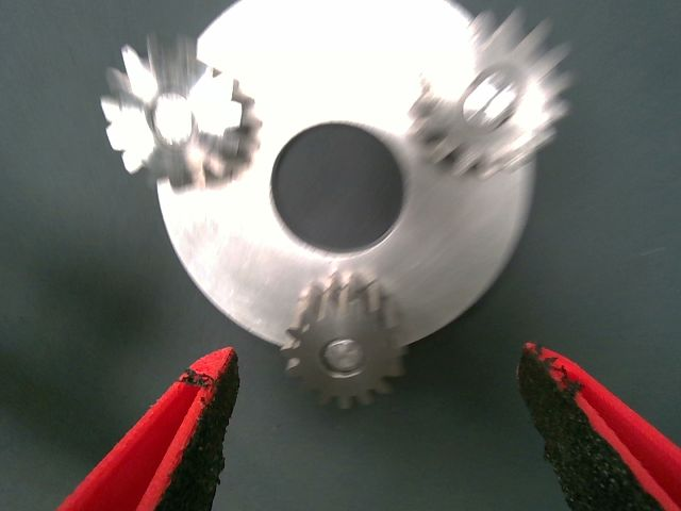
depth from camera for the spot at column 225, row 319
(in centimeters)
17.7cm
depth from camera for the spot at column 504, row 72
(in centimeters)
12.9cm
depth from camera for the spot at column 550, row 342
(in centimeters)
17.4cm
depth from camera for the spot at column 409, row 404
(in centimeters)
18.7cm
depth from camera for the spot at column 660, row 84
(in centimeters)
14.4cm
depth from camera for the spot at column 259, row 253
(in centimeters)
16.2cm
